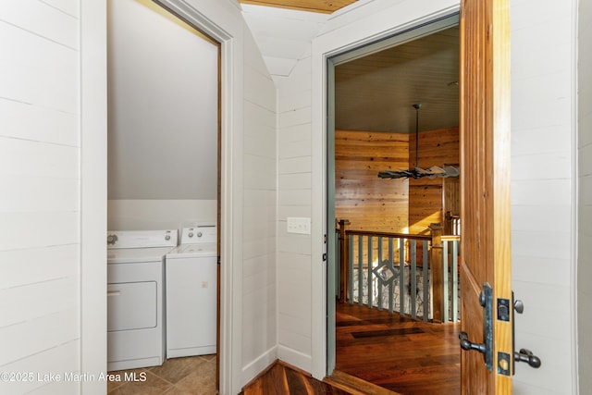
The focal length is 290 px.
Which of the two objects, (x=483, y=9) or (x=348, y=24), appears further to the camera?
(x=348, y=24)

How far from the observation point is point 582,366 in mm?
1045

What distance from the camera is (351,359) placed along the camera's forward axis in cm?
230

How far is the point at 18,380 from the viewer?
0.89m

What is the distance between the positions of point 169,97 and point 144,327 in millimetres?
1777

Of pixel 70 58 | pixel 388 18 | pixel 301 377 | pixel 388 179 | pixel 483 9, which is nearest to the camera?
pixel 483 9

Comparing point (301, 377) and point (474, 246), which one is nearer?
point (474, 246)

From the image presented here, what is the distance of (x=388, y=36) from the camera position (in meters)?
1.74

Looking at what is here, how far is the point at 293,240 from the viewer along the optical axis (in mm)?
2137

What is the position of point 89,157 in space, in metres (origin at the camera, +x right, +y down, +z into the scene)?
(-0.75, -0.14, 1.05)

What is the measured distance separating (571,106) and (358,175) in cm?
476

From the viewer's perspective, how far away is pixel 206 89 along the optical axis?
229 centimetres

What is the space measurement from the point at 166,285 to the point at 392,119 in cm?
429

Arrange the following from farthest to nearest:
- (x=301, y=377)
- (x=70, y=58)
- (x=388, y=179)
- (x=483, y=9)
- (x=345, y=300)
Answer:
1. (x=388, y=179)
2. (x=345, y=300)
3. (x=301, y=377)
4. (x=70, y=58)
5. (x=483, y=9)

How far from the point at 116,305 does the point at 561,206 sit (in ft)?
8.80

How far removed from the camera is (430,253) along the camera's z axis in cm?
321

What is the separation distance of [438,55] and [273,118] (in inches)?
66.4

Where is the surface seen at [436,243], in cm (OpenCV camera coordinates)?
(152, 50, 312)

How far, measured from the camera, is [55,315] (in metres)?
0.97

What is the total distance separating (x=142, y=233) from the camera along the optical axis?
8.87ft

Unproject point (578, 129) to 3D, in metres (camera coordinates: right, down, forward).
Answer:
(1.06, -0.26, 1.08)

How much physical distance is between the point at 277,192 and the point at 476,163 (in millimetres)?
1478

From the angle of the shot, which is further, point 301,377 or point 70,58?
point 301,377
